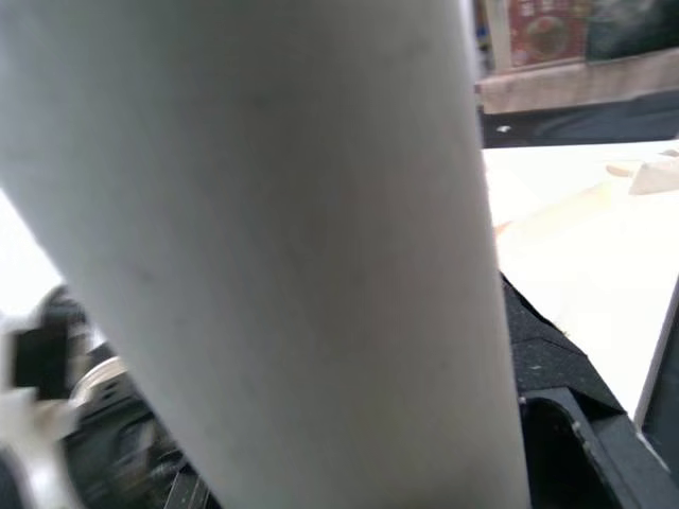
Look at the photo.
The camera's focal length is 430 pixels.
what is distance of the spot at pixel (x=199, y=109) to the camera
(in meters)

0.04 meters.

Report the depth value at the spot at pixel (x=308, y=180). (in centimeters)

4 centimeters.

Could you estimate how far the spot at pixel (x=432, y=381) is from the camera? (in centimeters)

6 centimeters.

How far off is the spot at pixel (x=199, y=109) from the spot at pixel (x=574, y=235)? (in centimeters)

42 centimeters.

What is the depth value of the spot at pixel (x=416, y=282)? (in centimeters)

5 centimeters.

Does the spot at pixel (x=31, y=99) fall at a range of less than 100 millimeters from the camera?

Yes.

